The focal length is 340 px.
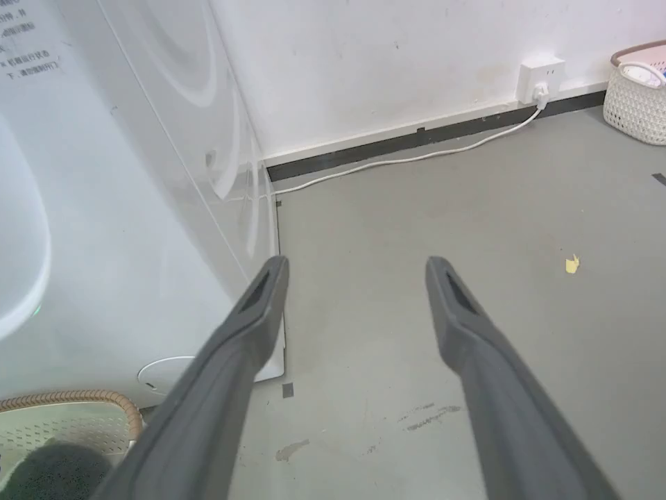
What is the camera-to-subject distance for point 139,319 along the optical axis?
0.345 meters

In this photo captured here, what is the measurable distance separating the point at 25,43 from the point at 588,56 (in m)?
1.051

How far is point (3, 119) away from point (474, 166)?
78.5cm

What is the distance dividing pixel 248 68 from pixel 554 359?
750mm

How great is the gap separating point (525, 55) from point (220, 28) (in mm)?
669

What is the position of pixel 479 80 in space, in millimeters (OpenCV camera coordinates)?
(342, -398, 766)

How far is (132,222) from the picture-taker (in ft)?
0.877

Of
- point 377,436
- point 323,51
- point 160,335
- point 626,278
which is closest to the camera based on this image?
point 160,335

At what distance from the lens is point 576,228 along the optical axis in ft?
1.968

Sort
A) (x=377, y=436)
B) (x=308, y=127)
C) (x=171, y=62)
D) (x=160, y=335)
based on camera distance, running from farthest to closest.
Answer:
(x=308, y=127) → (x=377, y=436) → (x=160, y=335) → (x=171, y=62)

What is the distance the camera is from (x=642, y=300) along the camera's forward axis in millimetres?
484

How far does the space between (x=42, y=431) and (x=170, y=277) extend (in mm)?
314

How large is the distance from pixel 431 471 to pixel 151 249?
15.42 inches

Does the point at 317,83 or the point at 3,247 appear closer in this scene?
the point at 3,247

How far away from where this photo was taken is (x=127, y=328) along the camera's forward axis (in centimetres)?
35.3

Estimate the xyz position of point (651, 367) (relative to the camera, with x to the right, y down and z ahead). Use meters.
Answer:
(0.425, 0.157, 0.420)

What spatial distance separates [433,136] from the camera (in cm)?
83.4

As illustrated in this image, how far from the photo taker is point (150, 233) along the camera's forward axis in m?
0.277

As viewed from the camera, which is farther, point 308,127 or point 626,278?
point 308,127

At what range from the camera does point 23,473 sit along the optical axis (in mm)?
405

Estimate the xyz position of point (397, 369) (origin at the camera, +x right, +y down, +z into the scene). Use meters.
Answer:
(0.095, 0.174, 0.490)

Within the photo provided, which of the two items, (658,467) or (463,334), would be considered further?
(658,467)

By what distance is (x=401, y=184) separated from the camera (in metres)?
0.776
